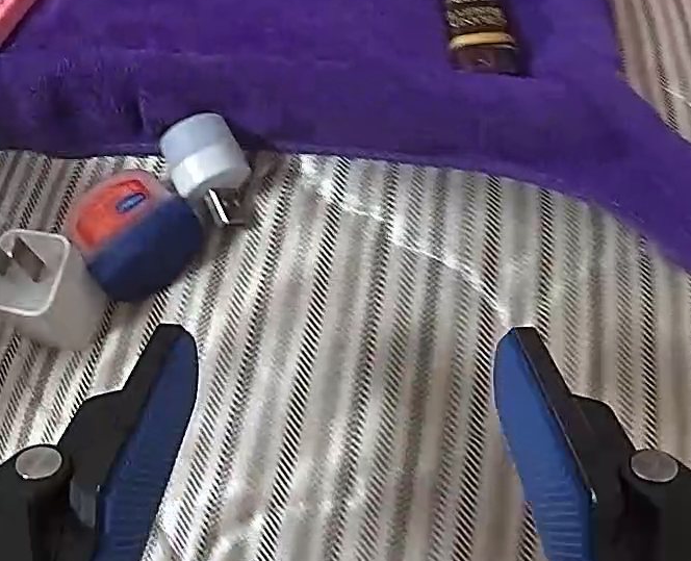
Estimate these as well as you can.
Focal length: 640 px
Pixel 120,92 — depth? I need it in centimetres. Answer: 18.9 cm
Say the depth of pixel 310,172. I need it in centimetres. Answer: 20.4 cm
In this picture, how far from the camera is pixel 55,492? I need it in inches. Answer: 2.9 in
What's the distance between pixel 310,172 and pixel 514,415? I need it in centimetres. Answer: 12.1 cm
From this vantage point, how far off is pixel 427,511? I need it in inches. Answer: 6.1 in
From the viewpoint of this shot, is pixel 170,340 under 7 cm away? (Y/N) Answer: N
